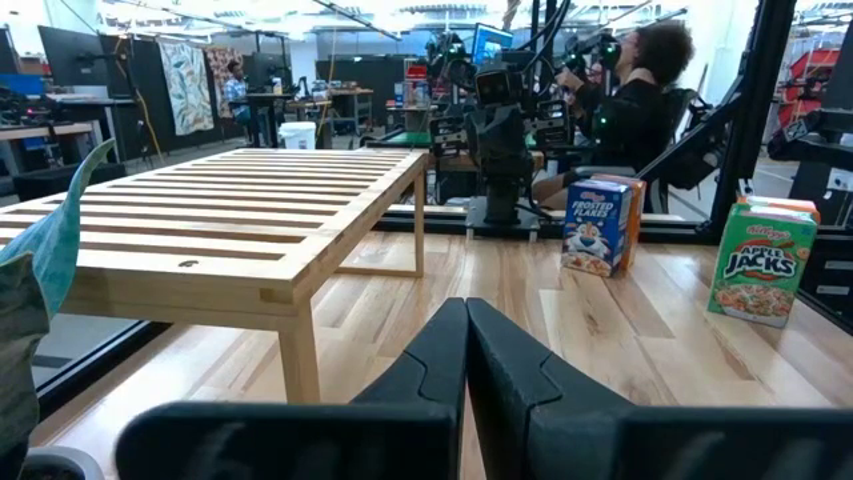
[request] Estimate depth: the blue cereal box located at (600, 199).
a: 57.4 cm
b: 120.0 cm
c: 27.5 cm
d: 13.1 cm
[reply] a
[request] Which is closer: the orange box located at (637, 186), the green cereal box located at (768, 234)?
a: the orange box
b: the green cereal box
[reply] b
[request] I'm curious how wide the blue cereal box located at (600, 199) is.
a: 8.0 cm
b: 1.7 cm
c: 0.8 cm
d: 3.6 cm
[reply] a
[request] How much length does the green cereal box located at (768, 234) have?
a: 26.6 cm
b: 55.9 cm
c: 12.6 cm
[reply] c
[request] How much is the distance from the orange box located at (637, 186) to the green cereal box located at (768, 234)?
a: 16.9 cm
b: 10.4 cm
c: 6.4 cm
d: 27.4 cm
[reply] a
[request] Estimate the actual length of the blue cereal box located at (600, 199).
a: 12.8 cm
b: 6.2 cm
[reply] a
